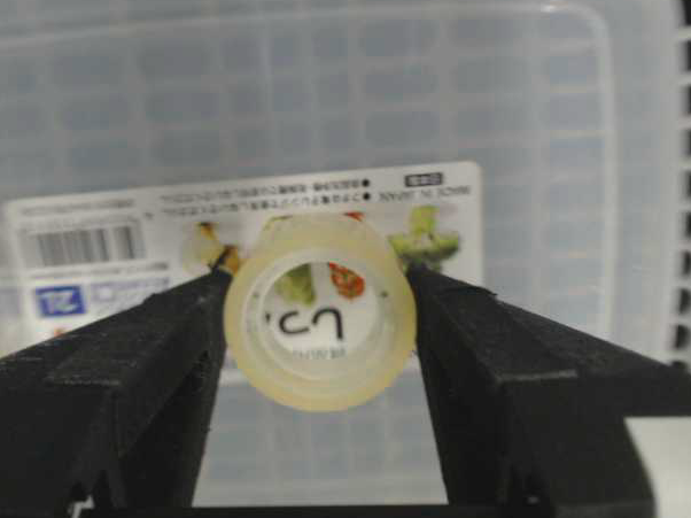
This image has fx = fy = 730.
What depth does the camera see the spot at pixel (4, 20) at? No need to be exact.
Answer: 6 inches.
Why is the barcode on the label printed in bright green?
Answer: It isn't green; it's dark on white.
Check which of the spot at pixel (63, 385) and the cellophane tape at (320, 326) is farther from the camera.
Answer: The cellophane tape at (320, 326).
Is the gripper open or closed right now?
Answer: Closed around an object
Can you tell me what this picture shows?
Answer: Two black gripper fingers hold a pale yellowish ring, like a roll of tape, above a clear plastic container with a printed label.
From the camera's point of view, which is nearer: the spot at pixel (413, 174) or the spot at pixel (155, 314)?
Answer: The spot at pixel (155, 314).
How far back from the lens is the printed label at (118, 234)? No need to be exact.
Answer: 7 inches.
